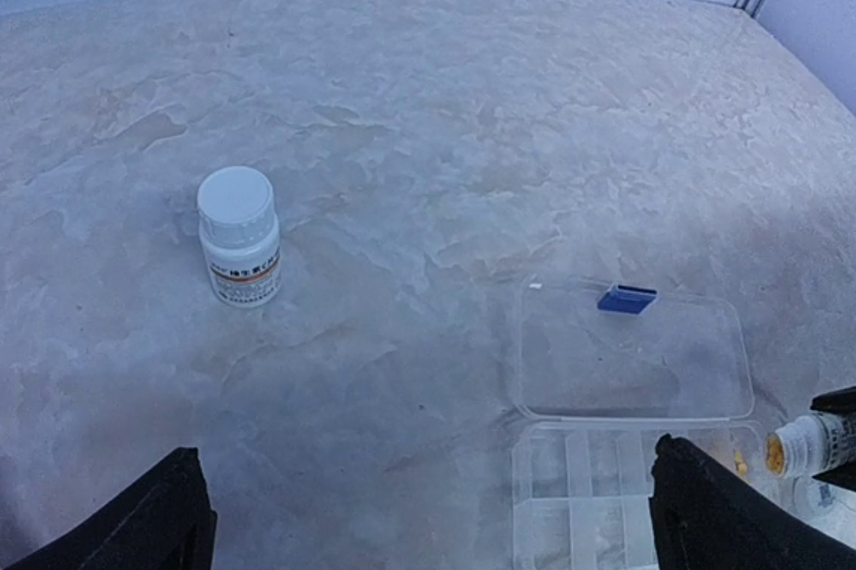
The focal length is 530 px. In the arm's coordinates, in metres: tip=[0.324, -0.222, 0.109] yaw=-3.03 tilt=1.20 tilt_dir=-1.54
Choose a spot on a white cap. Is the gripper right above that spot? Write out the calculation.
White cap: at (234, 198)
Spot straight below the gripper: (375, 540)
Error right in the image ≈ -0.063 m
Error up in the image ≈ 0.107 m
Image right, in the arm's axes = (cos(yaw), sin(yaw)) = (cos(-3.03), sin(-3.03)) = (-0.994, -0.111)
Image up, in the arm's axes = (-sin(yaw), cos(yaw)) = (0.111, -0.994)
Move = error right × image right + error up × image up = -0.063 × (-0.994, -0.111) + 0.107 × (0.111, -0.994) = (0.074, -0.099) m
New position = tip + move = (0.324, -0.222) + (0.074, -0.099) = (0.398, -0.321) m
Distance to move = √(0.074² + (-0.099)²) = 0.124 m
Lined up (within 0.02 m)? 0.124 ≥ 0.02, so no
